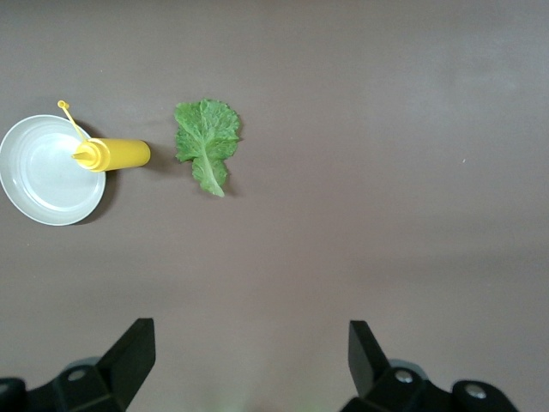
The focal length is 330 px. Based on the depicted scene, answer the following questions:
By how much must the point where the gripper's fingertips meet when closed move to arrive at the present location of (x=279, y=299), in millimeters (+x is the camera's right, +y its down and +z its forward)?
(15, 114, 466)

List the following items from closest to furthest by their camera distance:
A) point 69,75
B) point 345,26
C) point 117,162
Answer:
point 117,162 < point 345,26 < point 69,75

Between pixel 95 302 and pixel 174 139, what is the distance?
36.3 centimetres

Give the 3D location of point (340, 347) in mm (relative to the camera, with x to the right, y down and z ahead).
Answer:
(124, 270, 638)

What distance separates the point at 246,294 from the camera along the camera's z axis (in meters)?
0.632

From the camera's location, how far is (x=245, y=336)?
647mm

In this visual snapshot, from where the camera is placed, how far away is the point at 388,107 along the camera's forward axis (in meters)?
0.560

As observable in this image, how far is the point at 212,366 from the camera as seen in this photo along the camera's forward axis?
0.663 m

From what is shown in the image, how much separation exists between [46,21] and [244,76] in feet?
1.169

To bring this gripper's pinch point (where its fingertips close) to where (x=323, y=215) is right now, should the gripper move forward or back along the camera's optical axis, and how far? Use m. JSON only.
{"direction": "forward", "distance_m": 0.433}

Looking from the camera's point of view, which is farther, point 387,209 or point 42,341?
point 42,341

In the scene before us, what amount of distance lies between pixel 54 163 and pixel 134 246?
21.0 centimetres

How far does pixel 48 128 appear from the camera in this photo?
1.936 feet

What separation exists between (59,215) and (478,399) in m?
0.699

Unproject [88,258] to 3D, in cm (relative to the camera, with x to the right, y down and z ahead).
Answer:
(-36.5, 10.0, 64.1)

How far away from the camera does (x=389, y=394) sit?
96 mm

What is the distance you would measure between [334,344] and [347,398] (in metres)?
0.122

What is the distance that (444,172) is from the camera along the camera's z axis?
572 millimetres

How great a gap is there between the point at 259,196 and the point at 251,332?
0.268 metres

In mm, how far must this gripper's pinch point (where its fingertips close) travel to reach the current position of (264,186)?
443

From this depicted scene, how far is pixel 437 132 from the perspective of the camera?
0.562m

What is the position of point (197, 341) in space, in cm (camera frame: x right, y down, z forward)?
(-15.7, 26.5, 65.5)

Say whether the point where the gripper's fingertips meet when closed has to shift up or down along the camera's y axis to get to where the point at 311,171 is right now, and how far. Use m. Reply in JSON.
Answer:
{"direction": "up", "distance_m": 0.123}

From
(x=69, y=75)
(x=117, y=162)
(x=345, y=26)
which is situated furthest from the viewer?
(x=69, y=75)

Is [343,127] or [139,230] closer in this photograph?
[343,127]

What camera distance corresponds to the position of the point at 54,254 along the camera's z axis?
64.3cm

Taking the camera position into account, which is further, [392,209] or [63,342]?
[63,342]
